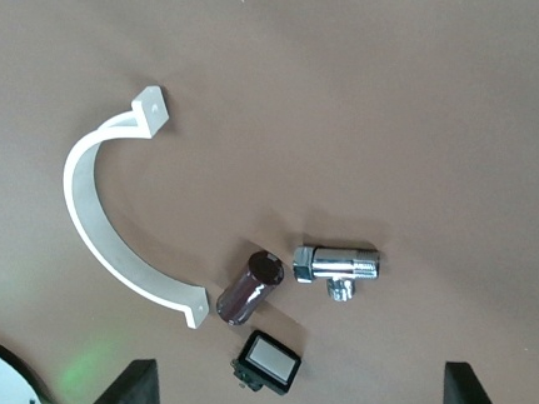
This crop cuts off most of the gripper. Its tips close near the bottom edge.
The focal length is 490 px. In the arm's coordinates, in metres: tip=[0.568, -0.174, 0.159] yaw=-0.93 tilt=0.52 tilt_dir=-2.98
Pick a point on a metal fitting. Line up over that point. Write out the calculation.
Metal fitting: at (340, 265)
Where the gripper would land: (381, 170)
Gap right in the image ≈ -0.022 m
Gap up in the image ≈ -0.067 m
Image right, in the arm's axes = (cos(yaw), sin(yaw)) = (cos(-0.93), sin(-0.93)) = (0.598, -0.802)
Image up, in the arm's axes = (-sin(yaw), cos(yaw)) = (0.802, 0.598)
Move = gap right × image right + gap up × image up = -0.022 × (0.598, -0.802) + (-0.067) × (0.802, 0.598) = (-0.067, -0.022) m
New position = tip + move = (0.568, -0.174) + (-0.067, -0.022) = (0.501, -0.196) m
Distance to move = √((-0.067)² + (-0.022)²) = 0.071 m
Lined up before moving (within 0.02 m)? 0.071 ≥ 0.02, so no
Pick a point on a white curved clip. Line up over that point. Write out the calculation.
White curved clip: at (148, 115)
Where the gripper would land: (381, 170)
Gap right in the image ≈ -0.143 m
Gap up in the image ≈ 0.033 m
Image right, in the arm's axes = (cos(yaw), sin(yaw)) = (cos(-0.93), sin(-0.93)) = (0.598, -0.802)
Image up, in the arm's axes = (-sin(yaw), cos(yaw)) = (0.802, 0.598)
Move = gap right × image right + gap up × image up = -0.143 × (0.598, -0.802) + 0.033 × (0.802, 0.598) = (-0.059, 0.134) m
New position = tip + move = (0.568, -0.174) + (-0.059, 0.134) = (0.509, -0.040) m
Distance to move = √((-0.059)² + 0.134²) = 0.146 m
Lined up before moving (within 0.02 m)? 0.146 ≥ 0.02, so no
